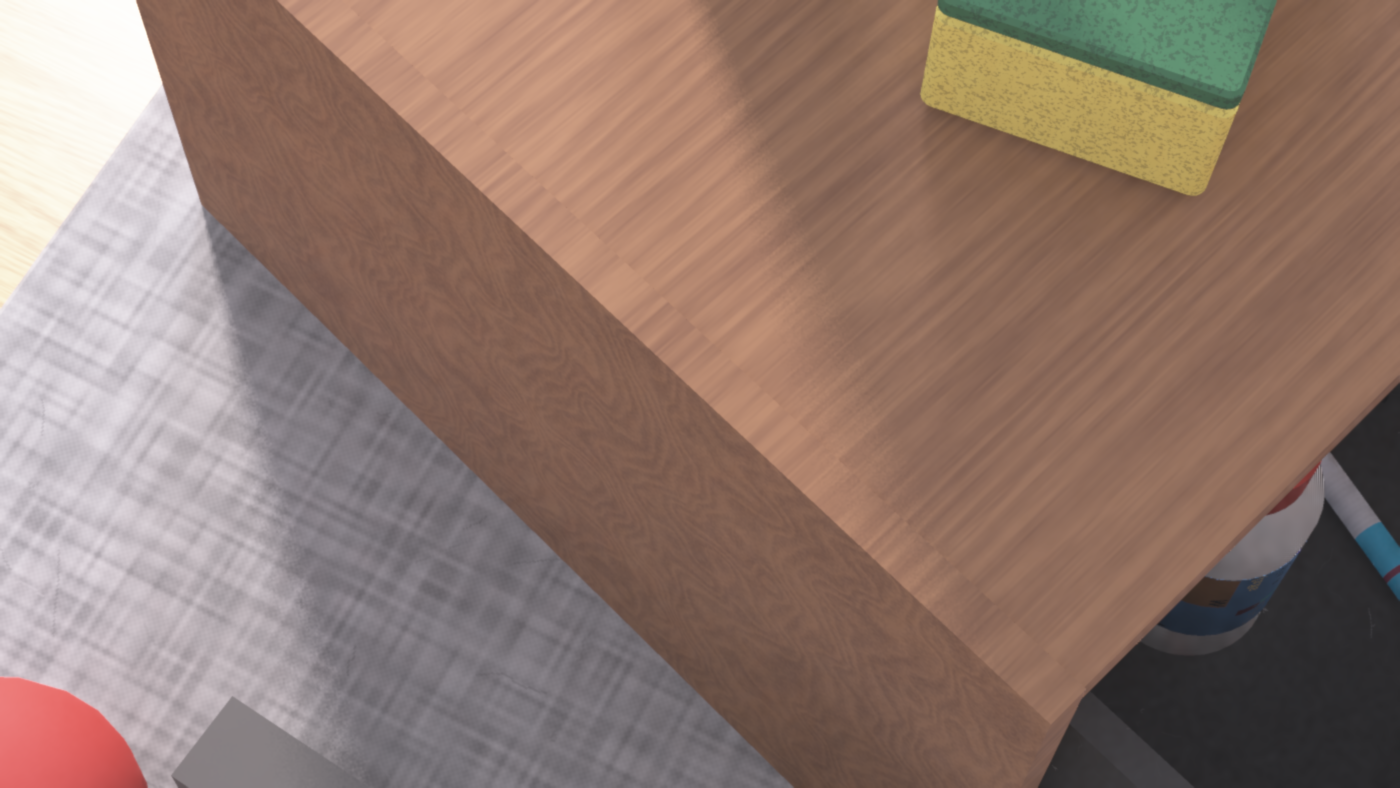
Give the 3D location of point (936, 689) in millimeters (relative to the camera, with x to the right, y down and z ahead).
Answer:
(46, 58, 502)

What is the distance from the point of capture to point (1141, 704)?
0.64 m

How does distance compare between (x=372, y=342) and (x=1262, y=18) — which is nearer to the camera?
(x=1262, y=18)

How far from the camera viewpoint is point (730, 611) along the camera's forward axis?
0.58 m

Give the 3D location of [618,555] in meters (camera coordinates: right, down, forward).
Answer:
(-0.020, 0.039, 0.617)

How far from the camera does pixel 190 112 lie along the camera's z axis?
2.118 feet

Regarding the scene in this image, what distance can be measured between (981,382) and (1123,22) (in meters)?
0.07

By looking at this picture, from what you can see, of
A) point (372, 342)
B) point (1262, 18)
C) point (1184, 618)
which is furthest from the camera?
point (372, 342)

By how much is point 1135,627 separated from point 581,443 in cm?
15.2

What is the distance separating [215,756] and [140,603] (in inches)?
2.67

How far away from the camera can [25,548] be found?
66.1 cm

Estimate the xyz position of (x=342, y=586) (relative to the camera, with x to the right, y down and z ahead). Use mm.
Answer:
(-92, 50, 658)

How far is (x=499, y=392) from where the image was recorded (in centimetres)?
60.0

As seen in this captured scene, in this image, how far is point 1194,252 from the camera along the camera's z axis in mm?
508

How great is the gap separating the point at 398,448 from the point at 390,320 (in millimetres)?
54

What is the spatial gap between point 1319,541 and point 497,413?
0.21 meters

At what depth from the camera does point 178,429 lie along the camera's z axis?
0.68 metres

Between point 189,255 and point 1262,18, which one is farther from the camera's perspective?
point 189,255

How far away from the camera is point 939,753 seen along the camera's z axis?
52.9 cm

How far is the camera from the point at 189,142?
667 millimetres

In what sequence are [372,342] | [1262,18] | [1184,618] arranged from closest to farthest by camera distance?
1. [1262,18]
2. [1184,618]
3. [372,342]

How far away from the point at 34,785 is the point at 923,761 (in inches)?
7.78
